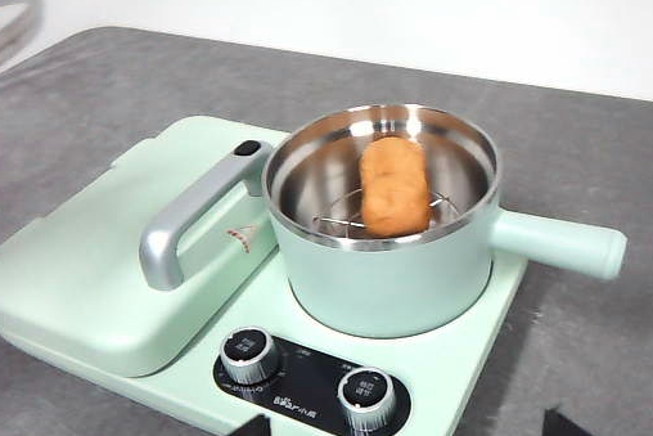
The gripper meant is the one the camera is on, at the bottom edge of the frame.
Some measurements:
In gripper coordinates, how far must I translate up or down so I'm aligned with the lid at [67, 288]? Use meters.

down: 0.067

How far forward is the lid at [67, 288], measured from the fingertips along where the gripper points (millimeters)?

263

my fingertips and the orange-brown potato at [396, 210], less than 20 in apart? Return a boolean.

True

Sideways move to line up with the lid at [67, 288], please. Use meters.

left: 0.227

